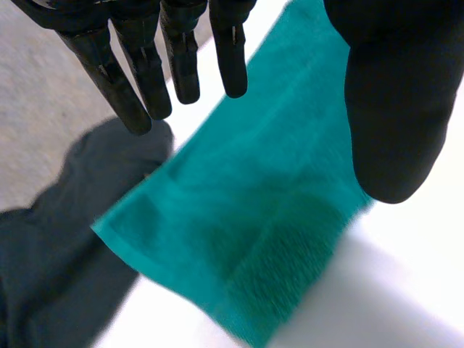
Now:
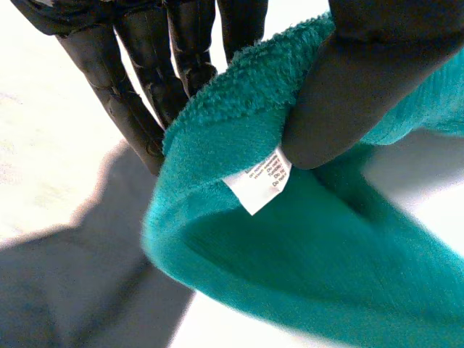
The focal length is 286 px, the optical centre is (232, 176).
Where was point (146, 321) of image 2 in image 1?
[92, 291]
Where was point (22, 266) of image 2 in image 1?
out of view
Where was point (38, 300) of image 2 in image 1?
out of view
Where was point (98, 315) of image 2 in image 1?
[47, 285]
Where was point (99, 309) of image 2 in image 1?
[48, 281]
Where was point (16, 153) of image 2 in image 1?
out of view
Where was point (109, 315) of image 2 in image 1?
[57, 285]
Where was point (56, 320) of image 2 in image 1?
[6, 290]
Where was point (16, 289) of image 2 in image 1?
out of view
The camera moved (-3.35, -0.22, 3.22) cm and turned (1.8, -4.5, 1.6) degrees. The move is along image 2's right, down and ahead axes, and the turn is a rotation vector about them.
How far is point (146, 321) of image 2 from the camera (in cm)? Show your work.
Match in image 1: (92, 291)
Lens distortion: small
Without the rotation = (92, 291) rotated by (-1.8, 4.5, -1.6) degrees = (121, 301)
Parallax in x = 121 - 146 = -25 px
Pixels from centre = 121 - 232 = -111 px
Depth = (focal length · move right - pixels from centre · move ahead) / parallax = (286 · (-3.35) - (-111) · 3.22) / (-25) = (-958.1 - (-357.42)) / (-25) = -600.68 / (-25) = 24.0 cm
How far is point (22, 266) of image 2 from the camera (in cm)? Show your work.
Match in image 1: out of view, so can't triangulate
Depth by eye ≈ 24.1 cm
